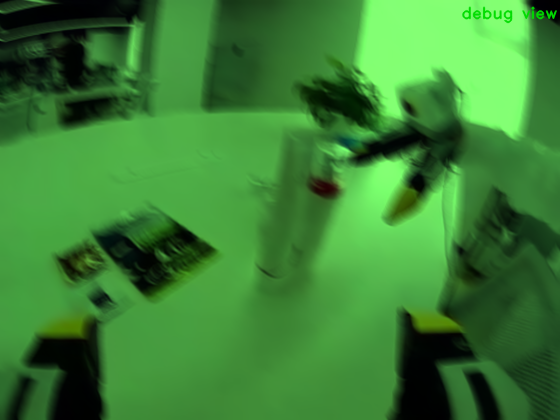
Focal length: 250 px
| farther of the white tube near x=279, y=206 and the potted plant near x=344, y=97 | the potted plant |
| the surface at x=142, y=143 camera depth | 24.5 in |
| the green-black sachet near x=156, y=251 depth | 11.6 in |
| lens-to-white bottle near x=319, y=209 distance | 10.4 in |
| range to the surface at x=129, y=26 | 148.5 in |
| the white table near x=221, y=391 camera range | 6.7 in |
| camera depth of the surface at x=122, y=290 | 9.0 in |
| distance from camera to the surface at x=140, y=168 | 19.0 in |
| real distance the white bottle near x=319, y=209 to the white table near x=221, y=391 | 8.0 in |
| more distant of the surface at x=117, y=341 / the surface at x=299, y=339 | the surface at x=299, y=339 |
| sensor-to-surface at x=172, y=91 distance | 95.7 in |
